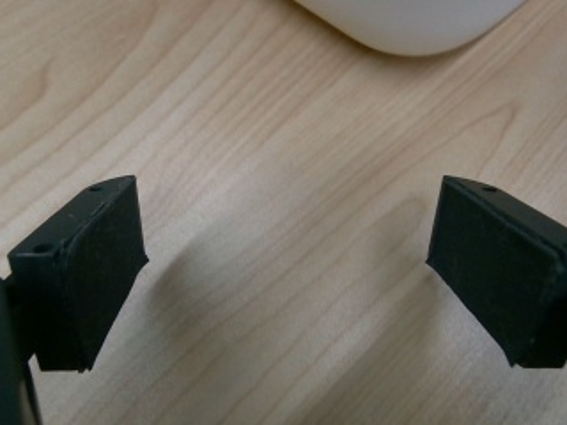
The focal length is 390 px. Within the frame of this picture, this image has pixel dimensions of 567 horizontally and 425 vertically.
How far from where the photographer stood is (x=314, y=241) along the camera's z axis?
4.47 inches

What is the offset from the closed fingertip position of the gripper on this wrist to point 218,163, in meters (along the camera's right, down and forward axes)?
(-0.020, -0.011, 0.015)

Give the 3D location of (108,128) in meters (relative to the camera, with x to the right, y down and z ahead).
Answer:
(-0.060, -0.029, 0.128)

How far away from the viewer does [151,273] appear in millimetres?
109

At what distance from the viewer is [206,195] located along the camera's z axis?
119mm

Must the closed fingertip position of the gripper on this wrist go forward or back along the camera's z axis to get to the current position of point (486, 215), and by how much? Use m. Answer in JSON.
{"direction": "back", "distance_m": 0.028}

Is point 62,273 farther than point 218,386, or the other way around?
point 218,386

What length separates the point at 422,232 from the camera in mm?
115

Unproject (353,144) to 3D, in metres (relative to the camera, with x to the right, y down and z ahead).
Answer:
(0.023, -0.022, 0.126)

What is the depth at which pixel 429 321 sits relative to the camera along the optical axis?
10.5 centimetres

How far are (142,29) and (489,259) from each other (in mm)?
141

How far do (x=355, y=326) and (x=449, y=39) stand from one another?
102 mm

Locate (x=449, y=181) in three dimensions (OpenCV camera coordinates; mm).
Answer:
(39, -7, 92)

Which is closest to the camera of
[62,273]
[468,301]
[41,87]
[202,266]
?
[62,273]

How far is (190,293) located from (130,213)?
0.030 meters

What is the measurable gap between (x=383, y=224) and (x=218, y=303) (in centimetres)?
5.3

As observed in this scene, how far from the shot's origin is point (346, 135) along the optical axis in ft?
0.419

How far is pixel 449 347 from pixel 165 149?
4.02 inches

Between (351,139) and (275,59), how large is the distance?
0.042 meters

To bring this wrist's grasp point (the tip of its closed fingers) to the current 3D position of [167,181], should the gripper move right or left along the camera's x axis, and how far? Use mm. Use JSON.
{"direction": "left", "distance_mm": 36}

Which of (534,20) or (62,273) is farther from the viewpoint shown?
(534,20)

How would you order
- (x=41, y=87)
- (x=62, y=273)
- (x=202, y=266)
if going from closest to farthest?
(x=62, y=273) → (x=202, y=266) → (x=41, y=87)

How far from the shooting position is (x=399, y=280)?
109 mm

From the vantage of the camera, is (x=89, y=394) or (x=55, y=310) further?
(x=89, y=394)

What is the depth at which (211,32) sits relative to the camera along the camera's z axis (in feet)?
0.473

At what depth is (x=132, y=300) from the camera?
0.107 meters

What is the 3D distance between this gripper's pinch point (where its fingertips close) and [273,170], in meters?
0.017
